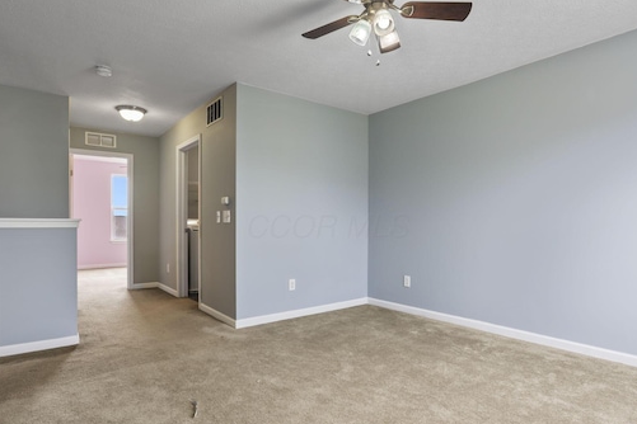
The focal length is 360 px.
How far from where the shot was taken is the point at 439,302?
388cm

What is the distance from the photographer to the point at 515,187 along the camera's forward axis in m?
3.30

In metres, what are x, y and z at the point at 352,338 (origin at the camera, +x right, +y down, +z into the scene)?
(0.32, 1.17, 3.31)

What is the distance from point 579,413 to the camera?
1952mm

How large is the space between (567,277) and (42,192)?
5.26 m

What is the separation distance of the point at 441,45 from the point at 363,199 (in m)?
2.22

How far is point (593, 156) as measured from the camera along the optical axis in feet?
9.24

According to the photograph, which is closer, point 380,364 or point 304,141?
point 380,364

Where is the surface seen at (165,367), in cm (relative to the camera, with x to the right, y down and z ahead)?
(-112, 115, 266)

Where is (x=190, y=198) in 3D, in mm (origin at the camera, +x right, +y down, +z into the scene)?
(-1986, -198, 5710)

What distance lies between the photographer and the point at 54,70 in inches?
137

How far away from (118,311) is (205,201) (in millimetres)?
1689

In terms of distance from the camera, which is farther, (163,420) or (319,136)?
(319,136)

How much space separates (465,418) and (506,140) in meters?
2.52

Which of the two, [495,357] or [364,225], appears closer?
[495,357]

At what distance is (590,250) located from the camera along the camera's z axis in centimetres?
281

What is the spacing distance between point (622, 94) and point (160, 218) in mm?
5984

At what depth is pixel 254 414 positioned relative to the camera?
1990 mm

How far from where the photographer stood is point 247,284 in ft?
12.2

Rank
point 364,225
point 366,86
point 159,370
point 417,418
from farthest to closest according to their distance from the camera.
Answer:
point 364,225 > point 366,86 > point 159,370 > point 417,418

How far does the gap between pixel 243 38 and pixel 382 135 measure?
2.30m

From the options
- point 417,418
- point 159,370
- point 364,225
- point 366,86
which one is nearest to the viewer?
point 417,418

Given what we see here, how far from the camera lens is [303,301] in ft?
13.6
